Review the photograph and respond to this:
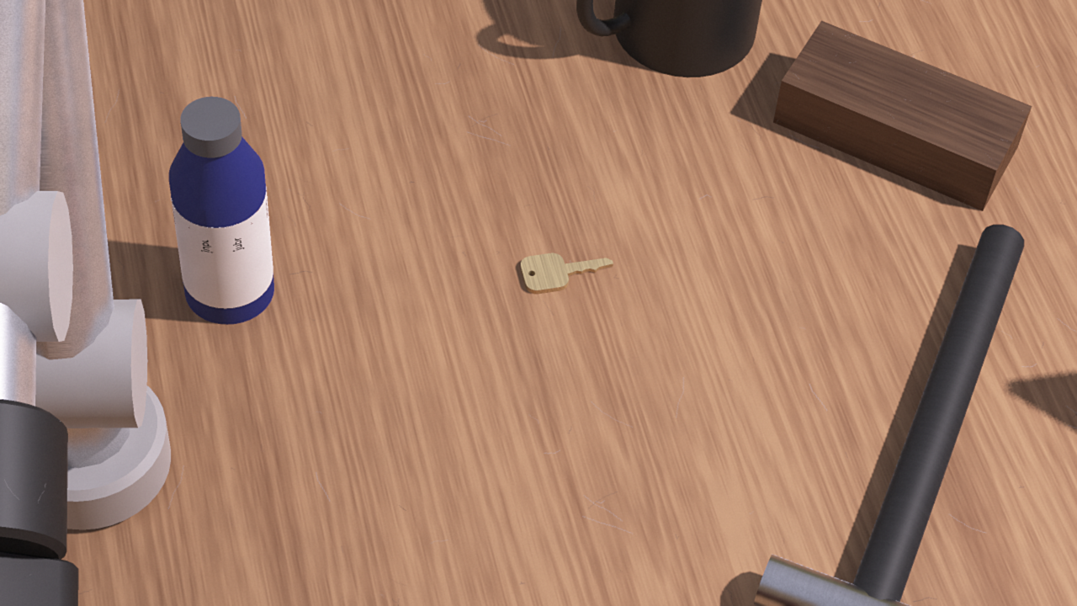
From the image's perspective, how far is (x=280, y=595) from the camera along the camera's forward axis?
1051 mm

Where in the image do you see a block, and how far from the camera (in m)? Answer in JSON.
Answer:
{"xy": [901, 114], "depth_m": 1.222}

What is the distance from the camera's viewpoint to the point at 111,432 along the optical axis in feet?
3.414

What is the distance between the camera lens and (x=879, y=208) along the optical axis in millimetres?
1226

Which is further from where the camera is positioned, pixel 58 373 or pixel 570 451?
pixel 570 451

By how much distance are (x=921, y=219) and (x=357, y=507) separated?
14.93 inches

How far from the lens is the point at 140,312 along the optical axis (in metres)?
1.029

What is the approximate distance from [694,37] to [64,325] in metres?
0.505

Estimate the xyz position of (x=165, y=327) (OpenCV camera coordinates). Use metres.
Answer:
(-0.205, 0.014, 1.148)

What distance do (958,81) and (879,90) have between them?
4.9 centimetres

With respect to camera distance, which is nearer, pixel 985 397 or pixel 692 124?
pixel 985 397

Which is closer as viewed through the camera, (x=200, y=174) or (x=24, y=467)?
(x=24, y=467)

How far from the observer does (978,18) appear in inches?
52.18

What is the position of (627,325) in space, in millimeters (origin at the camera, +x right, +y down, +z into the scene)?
(49, 12, 1165)

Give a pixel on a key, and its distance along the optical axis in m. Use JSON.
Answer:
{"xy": [554, 271], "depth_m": 1.181}

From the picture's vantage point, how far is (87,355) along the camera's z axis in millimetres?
991

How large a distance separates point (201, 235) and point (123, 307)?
0.095 m

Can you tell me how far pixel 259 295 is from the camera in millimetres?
1145

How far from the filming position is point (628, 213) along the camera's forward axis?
1214mm
